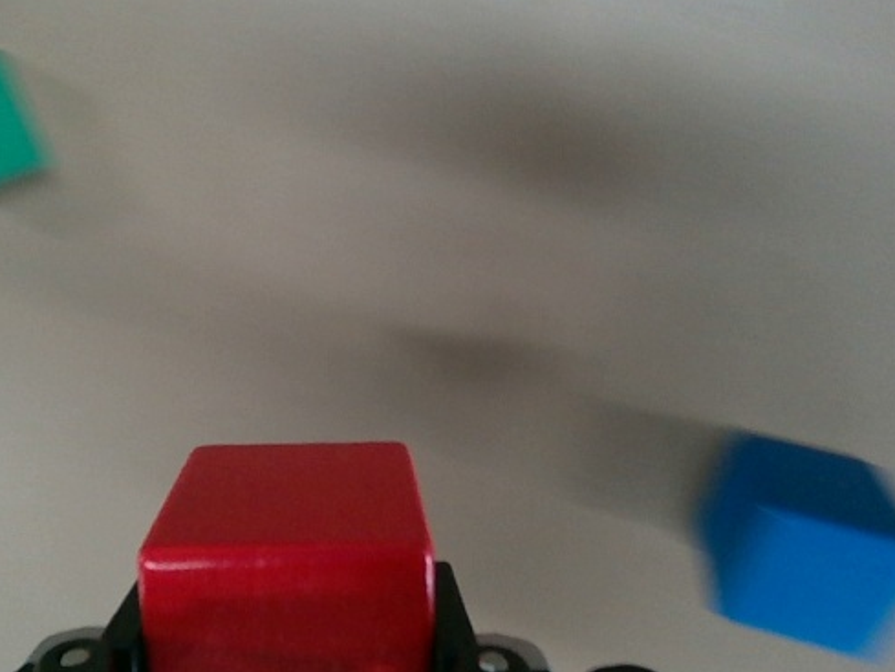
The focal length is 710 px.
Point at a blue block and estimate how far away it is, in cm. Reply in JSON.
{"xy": [817, 555], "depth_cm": 22.4}
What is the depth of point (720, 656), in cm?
30.8
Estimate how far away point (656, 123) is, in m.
0.23
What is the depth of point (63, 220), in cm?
30.8
